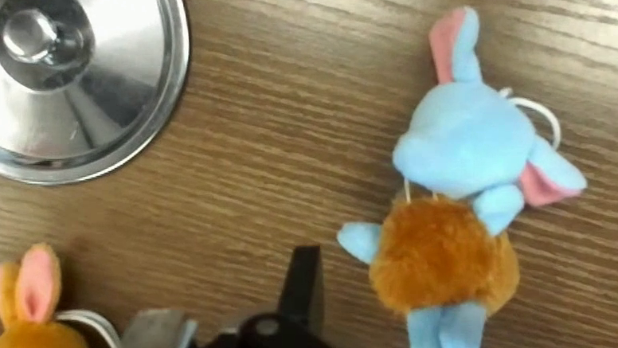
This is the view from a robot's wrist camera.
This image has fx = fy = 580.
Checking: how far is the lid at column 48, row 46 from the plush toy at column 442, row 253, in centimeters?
15.2 cm
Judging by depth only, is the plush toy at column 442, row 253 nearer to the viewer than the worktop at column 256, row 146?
yep
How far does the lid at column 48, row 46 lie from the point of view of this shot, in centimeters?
21.6 cm
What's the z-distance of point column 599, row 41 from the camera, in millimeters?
188 mm
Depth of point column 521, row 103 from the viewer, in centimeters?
19.2 cm
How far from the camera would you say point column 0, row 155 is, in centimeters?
22.2 cm
